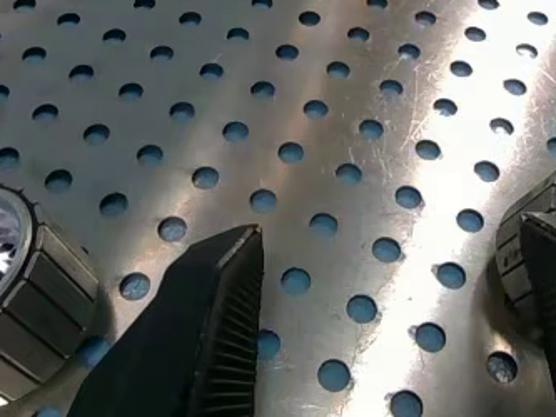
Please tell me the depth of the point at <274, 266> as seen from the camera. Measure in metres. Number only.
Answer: 0.138
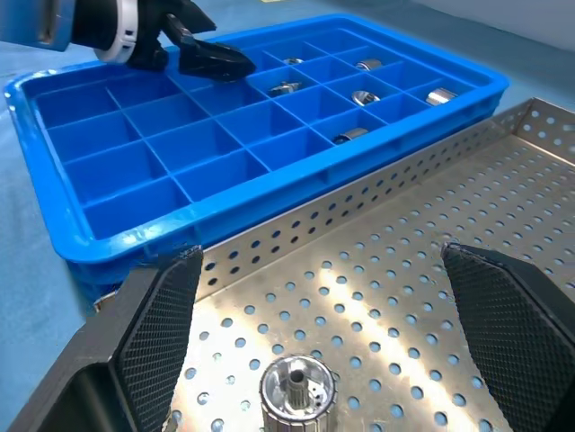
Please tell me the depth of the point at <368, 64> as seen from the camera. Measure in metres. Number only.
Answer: 0.382
